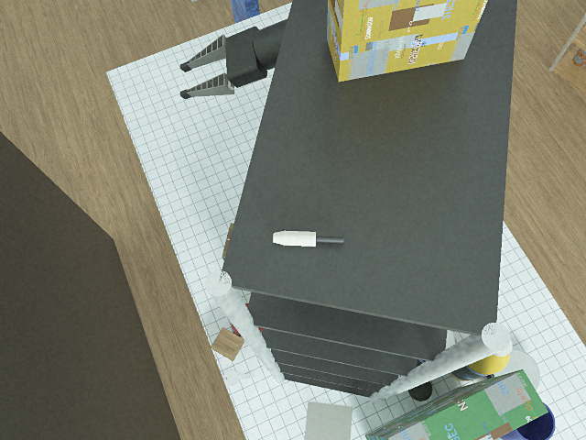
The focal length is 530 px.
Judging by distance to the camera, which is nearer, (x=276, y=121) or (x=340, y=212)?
(x=340, y=212)

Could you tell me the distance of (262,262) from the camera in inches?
13.22

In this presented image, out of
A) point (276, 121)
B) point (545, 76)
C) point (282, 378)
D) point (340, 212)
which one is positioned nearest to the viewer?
point (340, 212)

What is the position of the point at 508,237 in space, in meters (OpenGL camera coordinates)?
(0.427, -0.035, -1.040)

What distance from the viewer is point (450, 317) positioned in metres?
0.319

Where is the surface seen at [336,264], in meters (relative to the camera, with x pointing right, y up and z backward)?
(0.028, -0.028, -0.333)

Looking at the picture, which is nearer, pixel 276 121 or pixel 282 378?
pixel 276 121

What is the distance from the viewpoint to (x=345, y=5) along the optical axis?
31.4cm

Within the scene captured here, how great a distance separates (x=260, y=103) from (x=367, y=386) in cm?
66.1

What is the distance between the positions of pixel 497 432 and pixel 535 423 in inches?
12.43

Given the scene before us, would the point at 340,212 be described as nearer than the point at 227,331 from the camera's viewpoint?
Yes

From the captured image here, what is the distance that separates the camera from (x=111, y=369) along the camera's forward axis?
1323 millimetres

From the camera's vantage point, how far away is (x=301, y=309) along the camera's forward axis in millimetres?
458

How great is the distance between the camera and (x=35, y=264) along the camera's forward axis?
1.126 m

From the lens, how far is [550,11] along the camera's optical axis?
7.545 feet

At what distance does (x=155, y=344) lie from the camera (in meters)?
1.827

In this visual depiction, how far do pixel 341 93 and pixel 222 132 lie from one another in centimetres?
80.1

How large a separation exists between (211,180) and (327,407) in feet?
1.673

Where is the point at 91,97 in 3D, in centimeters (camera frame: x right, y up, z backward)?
(-85.2, 51.6, -221.8)

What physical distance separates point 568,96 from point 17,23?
241.0 centimetres

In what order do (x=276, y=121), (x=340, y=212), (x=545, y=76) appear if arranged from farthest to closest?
1. (x=545, y=76)
2. (x=276, y=121)
3. (x=340, y=212)

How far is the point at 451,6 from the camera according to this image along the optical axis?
334mm

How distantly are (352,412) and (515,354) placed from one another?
0.305 metres
